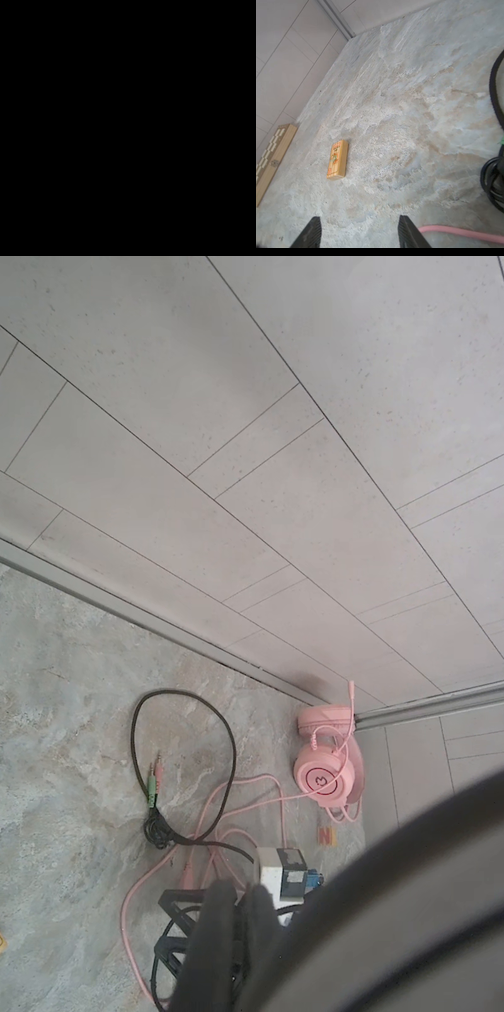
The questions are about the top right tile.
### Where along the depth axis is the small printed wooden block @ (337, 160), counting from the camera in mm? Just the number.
238

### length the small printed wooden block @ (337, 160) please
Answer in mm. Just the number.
62

